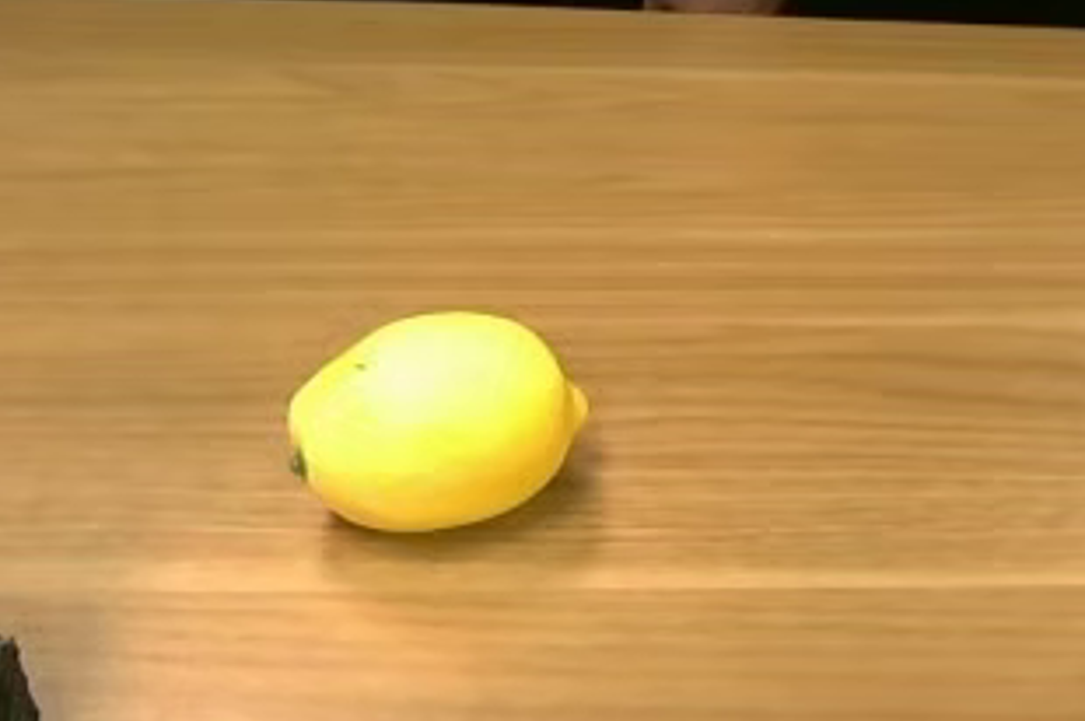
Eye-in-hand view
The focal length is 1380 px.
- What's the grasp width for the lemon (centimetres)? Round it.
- Around 6 centimetres
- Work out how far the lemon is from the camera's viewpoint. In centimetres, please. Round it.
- Around 30 centimetres
